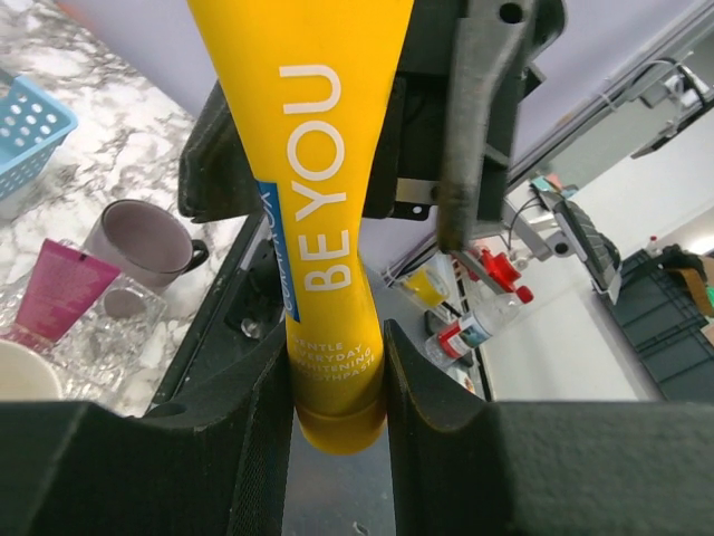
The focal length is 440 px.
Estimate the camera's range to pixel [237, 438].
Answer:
76 mm
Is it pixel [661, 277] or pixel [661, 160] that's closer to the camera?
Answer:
pixel [661, 277]
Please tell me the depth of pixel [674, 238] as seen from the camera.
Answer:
2564 mm
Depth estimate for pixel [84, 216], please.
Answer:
486 mm
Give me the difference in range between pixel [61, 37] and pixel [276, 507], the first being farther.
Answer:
537 mm
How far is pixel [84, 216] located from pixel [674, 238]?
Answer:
3009 mm
